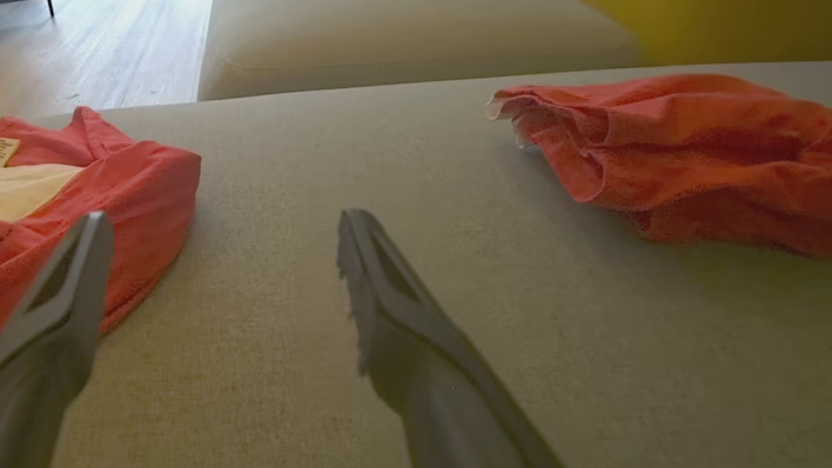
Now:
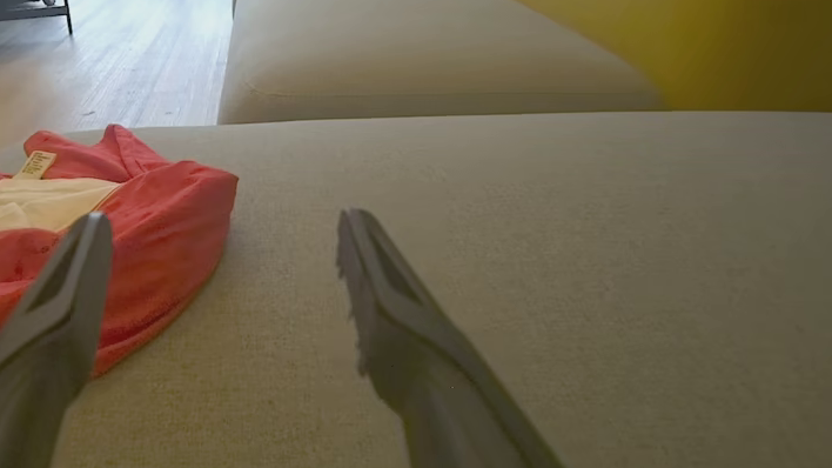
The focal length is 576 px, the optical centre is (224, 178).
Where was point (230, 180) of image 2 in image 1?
[192, 159]
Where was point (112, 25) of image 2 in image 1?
[94, 5]
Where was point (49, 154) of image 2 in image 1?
[13, 141]
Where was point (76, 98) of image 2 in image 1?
[60, 81]
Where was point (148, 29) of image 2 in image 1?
[131, 8]
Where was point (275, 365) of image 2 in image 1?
[239, 349]
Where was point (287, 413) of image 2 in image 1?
[250, 399]
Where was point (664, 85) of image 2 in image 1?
[649, 40]
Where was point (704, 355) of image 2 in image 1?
[683, 319]
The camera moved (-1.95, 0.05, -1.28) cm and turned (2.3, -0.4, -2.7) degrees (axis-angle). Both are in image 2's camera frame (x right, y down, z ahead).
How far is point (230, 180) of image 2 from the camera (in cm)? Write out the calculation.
In image 1: (192, 159)
Lens distortion: small
With the camera's turn undone = (192, 159) rotated by (-2.3, 0.4, 2.7) degrees = (196, 181)
Shift in x = 196 - 230 = -34 px
Pixels from centre = 196 - 224 = -28 px
Depth = (focal length * move right - pixels from centre * move ahead) / shift = (576 * (-1.95) - (-28) * (-1.28)) / (-34) = (-1123.2 - 35.84) / (-34) = -1159.04 / (-34) = 34.1 cm
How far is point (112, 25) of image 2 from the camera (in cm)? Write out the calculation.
In image 1: (94, 5)
Lens distortion: small
With the camera's turn undone = (94, 5) rotated by (-2.3, 0.4, 2.7) degrees = (107, 24)
Shift in x = 107 - 112 = -5 px, too small to triangulate
Depth ~ 261.3 cm
